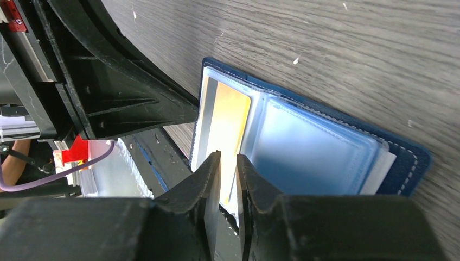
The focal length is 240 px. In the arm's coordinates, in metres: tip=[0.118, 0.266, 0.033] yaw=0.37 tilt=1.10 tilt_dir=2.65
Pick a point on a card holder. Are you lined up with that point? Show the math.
Card holder: pixel (413, 161)
Spot straight below the gripper: (250, 153)
Error right in the picture ~ 0.091 m
Error up in the picture ~ 0.014 m, after correcting for the viewing angle (in raw pixels, the point is below the landing spot)
Picture right, in the arm's axes = (cos(yaw), sin(yaw)) = (cos(0.37), sin(0.37)) = (0.932, 0.362)
Picture up, in the arm's axes = (-sin(yaw), cos(yaw)) = (-0.362, 0.932)
Move = error right * picture right + error up * picture up = 0.091 * (0.932, 0.362) + 0.014 * (-0.362, 0.932) = (0.080, 0.046) m
Goal = tip + move = (0.118, 0.266) + (0.080, 0.046) = (0.198, 0.312) m
Length of the move = sqrt(0.080**2 + 0.046**2) = 0.092 m
Lined up (within 0.02 m)? 0.092 >= 0.02, so no
